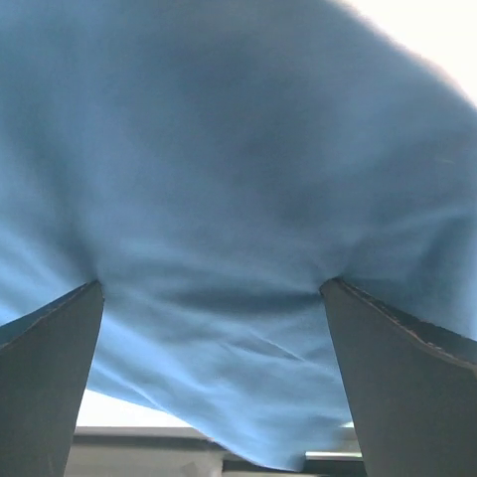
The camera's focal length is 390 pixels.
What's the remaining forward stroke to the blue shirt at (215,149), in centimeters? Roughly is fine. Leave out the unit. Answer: 1
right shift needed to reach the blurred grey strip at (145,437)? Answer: no
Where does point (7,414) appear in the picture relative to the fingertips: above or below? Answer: below
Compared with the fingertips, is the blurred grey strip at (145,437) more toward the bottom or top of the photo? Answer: bottom
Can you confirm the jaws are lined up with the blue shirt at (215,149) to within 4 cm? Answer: no
